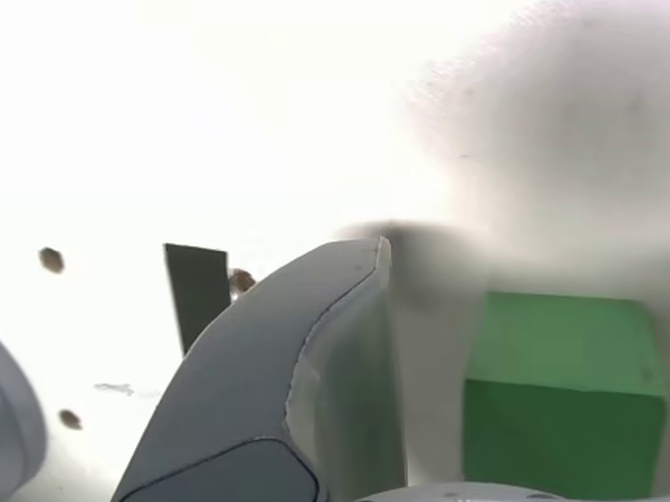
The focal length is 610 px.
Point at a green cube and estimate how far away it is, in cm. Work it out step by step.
Pixel: (566, 409)
Endpoints: (464, 391), (665, 403)
Apparent size = sqrt((665 - 464)^2 + (403 - 391)^2) = 201 px
True size ≈ 3.8 cm
Distance = focal length * true size / apparent size = 610 * 3.8 / 201 = 11.5 cm
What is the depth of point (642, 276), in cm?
14.6
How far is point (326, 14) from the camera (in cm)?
13.5
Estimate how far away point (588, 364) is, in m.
0.12
